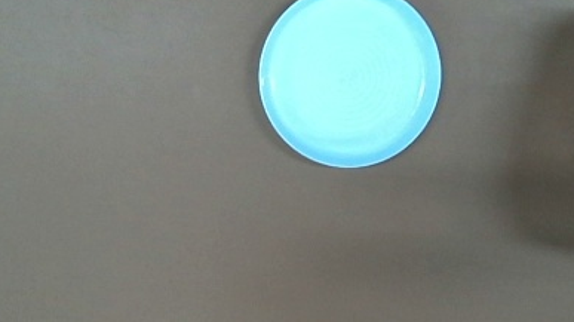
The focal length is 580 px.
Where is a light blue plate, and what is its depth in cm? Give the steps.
Location: (350, 63)
Opposite edges: (260, 75), (441, 75)
Size in pixels = 441 - 260 = 181 px
Real size ~ 18.7 cm
Depth = focal length * real size / size in pixels = 580 * 18.7 / 181 = 59.9 cm
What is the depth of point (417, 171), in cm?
62.1
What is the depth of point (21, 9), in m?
0.59
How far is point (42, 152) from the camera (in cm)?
60.9
